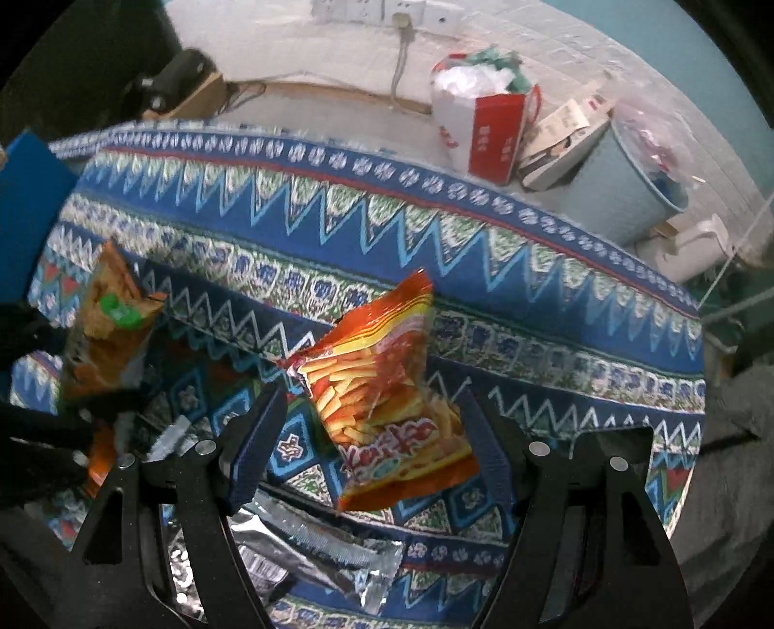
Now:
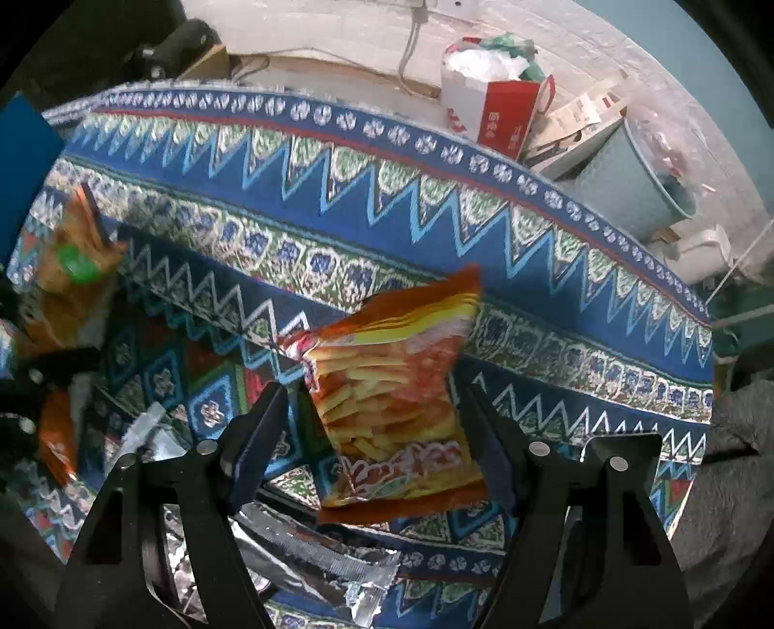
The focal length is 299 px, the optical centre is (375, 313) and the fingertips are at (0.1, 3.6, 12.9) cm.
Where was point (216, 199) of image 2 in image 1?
[228, 235]
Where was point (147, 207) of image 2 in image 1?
[165, 243]
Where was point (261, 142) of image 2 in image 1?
[264, 182]
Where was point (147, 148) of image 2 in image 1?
[160, 188]
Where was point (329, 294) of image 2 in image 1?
[331, 316]
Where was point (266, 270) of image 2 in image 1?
[276, 297]
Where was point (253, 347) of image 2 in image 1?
[268, 364]
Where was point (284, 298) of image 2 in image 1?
[293, 320]
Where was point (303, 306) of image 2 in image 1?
[310, 327]
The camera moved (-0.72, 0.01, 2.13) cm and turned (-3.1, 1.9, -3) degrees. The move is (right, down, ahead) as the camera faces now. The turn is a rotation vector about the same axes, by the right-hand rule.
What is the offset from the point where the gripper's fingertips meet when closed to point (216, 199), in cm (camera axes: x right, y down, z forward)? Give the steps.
In image 1: (228, 235)
Lens distortion: too large to triangulate
Depth ~ 13.8 cm
Right of the camera ~ -8.7 cm
Down from the camera ~ -6.2 cm
Offset = (right, down, depth) - fingertips = (-8.7, -6.2, 13.8) - (0.1, 3.6, 12.9) = (-8.8, -9.8, 0.9) cm
Between the fingers? no
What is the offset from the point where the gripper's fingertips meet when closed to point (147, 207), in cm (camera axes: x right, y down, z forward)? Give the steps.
In image 1: (165, 243)
Lens distortion: too large to triangulate
Depth ~ 13.5 cm
Right of the camera ~ -14.0 cm
Down from the camera ~ -6.4 cm
Offset = (right, down, depth) - fingertips = (-14.0, -6.4, 13.5) - (0.1, 3.6, 12.9) = (-14.1, -10.0, 0.6) cm
Between the fingers? no
